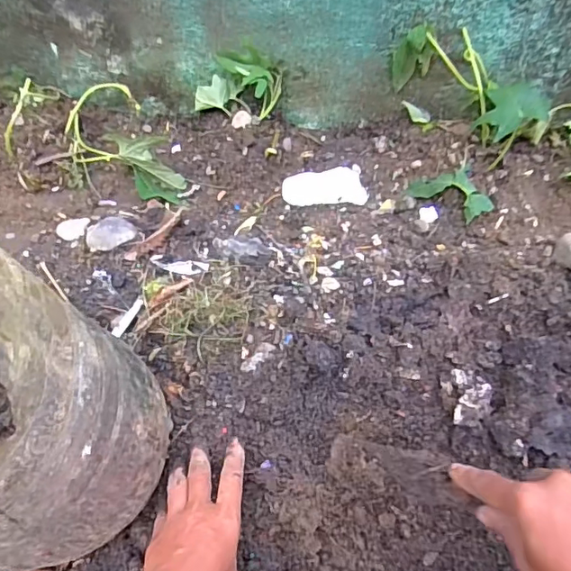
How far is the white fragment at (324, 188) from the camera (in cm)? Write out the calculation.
Opposite edges: (281, 190), (365, 188)
Physical size ≈ 11.6 cm
Apparent size = √((365 − 281)² + (190 − 188)²) = 84 px
Focal length ≈ 520 px
Distance from the camera = focal length × physical size ÷ apparent size = 520 × 11.6 ÷ 84 = 71.8 cm
